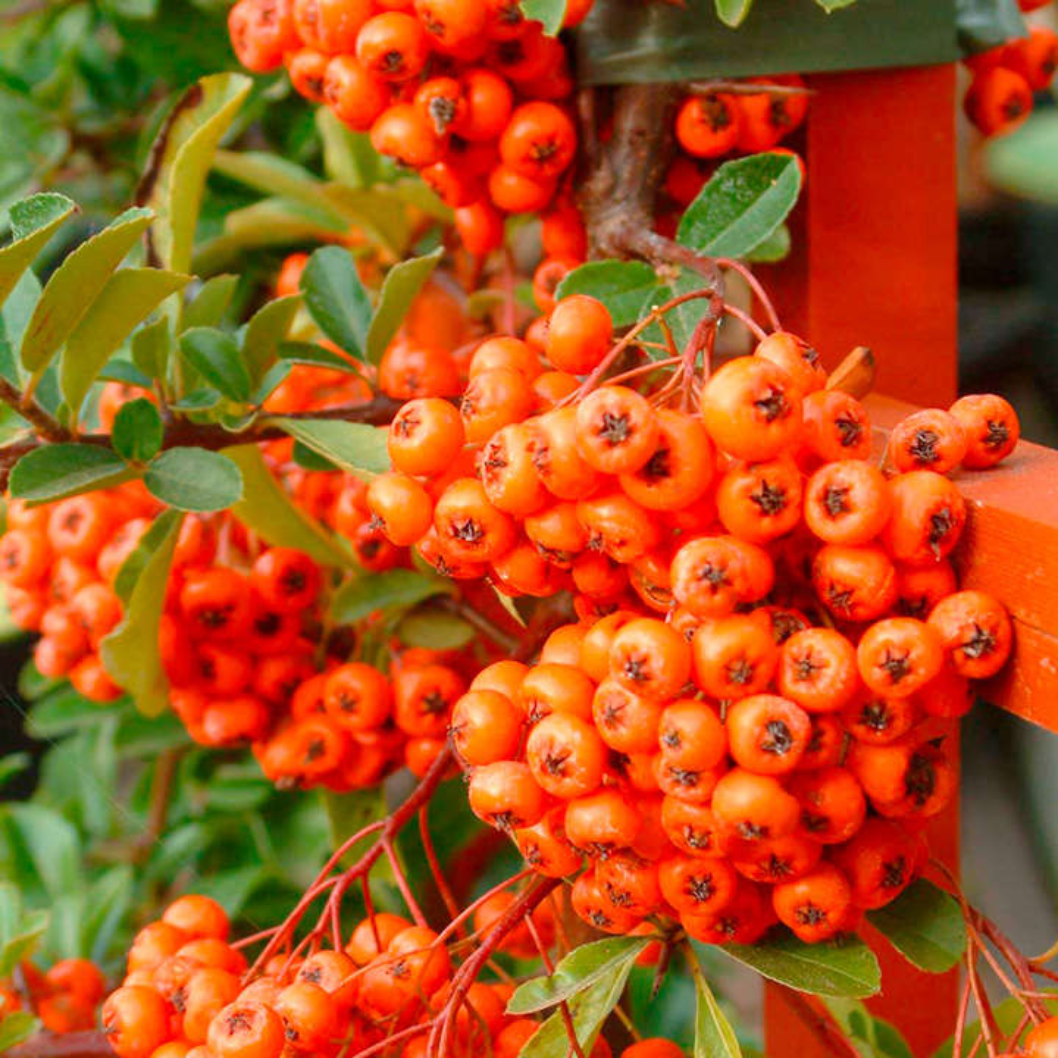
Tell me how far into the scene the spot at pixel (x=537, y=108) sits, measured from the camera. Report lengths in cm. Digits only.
24.3
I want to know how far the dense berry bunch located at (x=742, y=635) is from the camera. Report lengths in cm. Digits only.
18.6
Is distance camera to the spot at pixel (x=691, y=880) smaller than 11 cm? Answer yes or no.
No.
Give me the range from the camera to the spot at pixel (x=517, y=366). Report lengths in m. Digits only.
0.204
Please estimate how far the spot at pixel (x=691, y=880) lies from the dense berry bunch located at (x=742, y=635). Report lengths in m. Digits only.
0.025
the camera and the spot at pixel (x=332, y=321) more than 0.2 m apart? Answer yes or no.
Yes.
